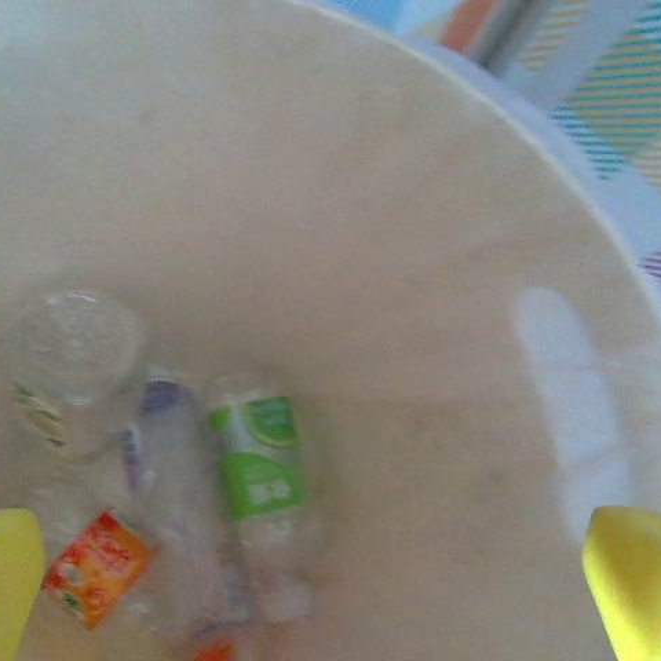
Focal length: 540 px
Give the 3D distance separating the bin at [320, 200] and the white cap at [285, 605]. (Unit: mm) Roughly is fine. Say it as you would aloud.
Two hundred fifty-three millimetres
What would a ruler say the white cap is, lengthwise? (Unit: mm) Roughly is fine. Say it as you would aloud.
Thirty-two millimetres
What's the z-distance of the bin from the camera? (Unit: mm) Roughly is fine. Say it as you would aloud.
Two hundred twenty-four millimetres
